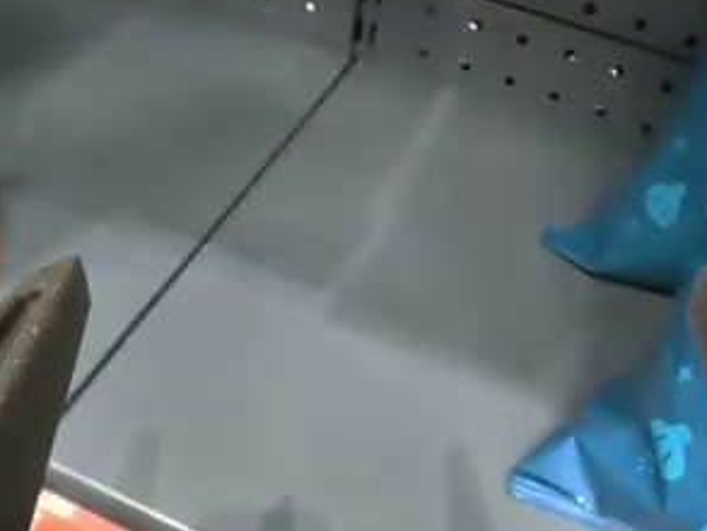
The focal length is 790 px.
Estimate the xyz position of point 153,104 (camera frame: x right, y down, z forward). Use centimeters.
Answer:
(-10.3, -8.3, 41.7)

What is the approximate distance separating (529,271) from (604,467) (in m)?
0.111

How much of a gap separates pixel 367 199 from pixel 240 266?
74mm

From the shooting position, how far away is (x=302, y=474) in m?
0.277

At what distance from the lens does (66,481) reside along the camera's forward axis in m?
0.265

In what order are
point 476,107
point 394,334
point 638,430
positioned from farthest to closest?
1. point 476,107
2. point 394,334
3. point 638,430

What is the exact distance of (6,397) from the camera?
95 millimetres

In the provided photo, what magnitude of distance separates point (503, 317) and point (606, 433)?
0.079 metres

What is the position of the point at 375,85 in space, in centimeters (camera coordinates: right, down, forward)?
(1.3, -9.9, 44.3)

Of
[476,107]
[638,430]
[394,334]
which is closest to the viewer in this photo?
[638,430]

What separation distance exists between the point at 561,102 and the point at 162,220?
209 mm

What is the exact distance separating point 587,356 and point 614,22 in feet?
0.538

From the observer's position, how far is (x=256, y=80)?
1.437ft

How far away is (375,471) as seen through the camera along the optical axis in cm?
28.1

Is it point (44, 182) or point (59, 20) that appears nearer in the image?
point (44, 182)

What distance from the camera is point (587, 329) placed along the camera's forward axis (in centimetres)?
33.7

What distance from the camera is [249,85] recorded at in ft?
1.424

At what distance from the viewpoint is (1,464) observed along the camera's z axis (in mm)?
92

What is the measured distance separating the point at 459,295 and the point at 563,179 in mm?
101

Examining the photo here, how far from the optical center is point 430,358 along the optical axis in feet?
1.047

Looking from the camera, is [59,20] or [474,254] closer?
[474,254]

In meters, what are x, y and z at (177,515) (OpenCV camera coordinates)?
(-0.058, 0.084, 0.260)
